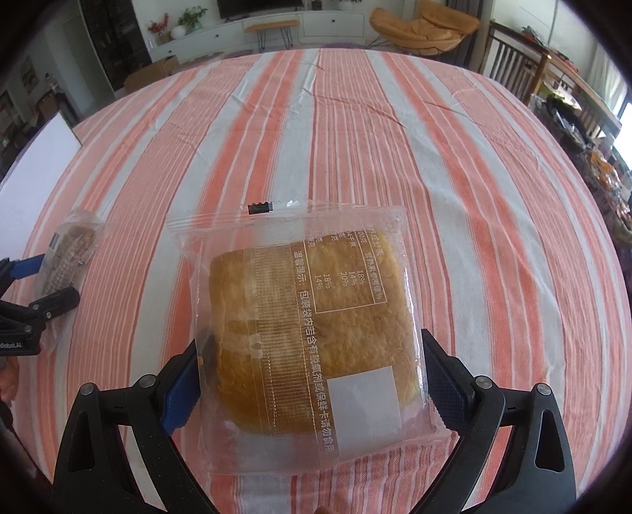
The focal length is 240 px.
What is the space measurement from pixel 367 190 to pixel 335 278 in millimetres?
94

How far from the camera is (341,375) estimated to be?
0.07m

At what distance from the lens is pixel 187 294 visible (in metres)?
0.13

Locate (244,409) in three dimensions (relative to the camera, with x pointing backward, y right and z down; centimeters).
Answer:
(-6.8, -2.3, 5.0)

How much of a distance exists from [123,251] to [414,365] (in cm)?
19.8

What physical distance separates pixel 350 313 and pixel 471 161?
0.19m

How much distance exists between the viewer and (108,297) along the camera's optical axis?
13.0 centimetres

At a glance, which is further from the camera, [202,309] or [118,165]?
[118,165]

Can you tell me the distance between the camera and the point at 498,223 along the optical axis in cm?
13.9

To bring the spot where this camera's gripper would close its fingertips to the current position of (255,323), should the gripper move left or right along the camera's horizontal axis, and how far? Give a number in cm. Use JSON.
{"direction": "left", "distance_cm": 2.0}

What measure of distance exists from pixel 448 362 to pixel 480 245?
0.09m

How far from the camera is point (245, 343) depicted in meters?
0.07

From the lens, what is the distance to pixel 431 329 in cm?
11.3

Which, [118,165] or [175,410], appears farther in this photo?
[118,165]

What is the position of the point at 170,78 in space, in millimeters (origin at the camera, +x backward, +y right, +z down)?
(-326, -288, -371)

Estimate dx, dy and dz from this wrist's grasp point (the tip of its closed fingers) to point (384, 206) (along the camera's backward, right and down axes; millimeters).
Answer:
(-15, 44, -70)

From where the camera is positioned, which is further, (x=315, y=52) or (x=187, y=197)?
(x=315, y=52)

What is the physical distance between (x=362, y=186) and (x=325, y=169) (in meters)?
0.03

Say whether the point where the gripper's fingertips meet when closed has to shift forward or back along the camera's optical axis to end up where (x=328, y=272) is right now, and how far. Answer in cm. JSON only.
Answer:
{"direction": "back", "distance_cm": 4.5}

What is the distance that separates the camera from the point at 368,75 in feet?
0.81

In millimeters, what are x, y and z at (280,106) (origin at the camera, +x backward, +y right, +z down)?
(-210, -32, -156)

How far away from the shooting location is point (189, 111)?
0.23m

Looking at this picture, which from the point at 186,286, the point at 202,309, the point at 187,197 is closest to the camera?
the point at 202,309

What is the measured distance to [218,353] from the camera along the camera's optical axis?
75 mm

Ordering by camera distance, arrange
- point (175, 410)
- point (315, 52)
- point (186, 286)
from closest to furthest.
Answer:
point (175, 410)
point (186, 286)
point (315, 52)

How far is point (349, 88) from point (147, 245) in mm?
259

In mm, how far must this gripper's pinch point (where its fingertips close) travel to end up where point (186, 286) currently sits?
79
